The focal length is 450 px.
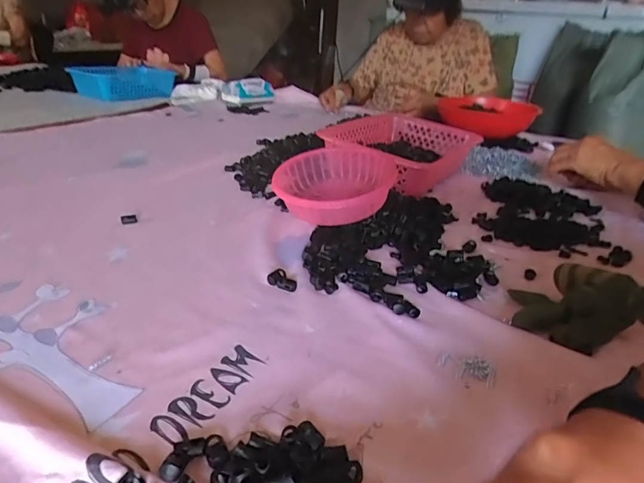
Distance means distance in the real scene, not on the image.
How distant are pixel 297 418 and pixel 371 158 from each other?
1.452 feet

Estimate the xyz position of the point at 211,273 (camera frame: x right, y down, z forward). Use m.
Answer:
(-0.120, 0.035, 0.493)

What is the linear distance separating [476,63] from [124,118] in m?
0.953

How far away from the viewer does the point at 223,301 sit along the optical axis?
451mm

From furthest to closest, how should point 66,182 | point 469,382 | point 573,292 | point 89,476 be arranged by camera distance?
point 66,182, point 573,292, point 469,382, point 89,476

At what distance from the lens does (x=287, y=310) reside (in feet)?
1.465

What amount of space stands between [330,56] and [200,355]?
2647 mm

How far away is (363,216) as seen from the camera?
0.597 m

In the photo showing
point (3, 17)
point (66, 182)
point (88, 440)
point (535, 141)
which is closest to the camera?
point (88, 440)

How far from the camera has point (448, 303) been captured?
1.533 ft

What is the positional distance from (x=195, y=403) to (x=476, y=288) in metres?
0.315

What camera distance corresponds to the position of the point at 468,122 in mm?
1005

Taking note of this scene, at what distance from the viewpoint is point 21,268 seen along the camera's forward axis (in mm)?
490

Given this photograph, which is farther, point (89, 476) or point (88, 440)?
point (88, 440)

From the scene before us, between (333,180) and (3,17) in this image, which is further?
(3,17)

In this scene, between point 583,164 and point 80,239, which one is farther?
point 583,164

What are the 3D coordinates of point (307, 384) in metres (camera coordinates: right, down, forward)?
(-0.012, 0.113, 0.361)

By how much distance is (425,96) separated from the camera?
124.1 centimetres

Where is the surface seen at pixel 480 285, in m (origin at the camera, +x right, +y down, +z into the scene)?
(0.175, 0.049, 0.503)

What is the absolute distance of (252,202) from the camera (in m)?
0.688

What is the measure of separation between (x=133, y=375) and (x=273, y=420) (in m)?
0.122

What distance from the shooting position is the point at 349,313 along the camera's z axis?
44.7 centimetres

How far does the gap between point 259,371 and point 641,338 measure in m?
0.354
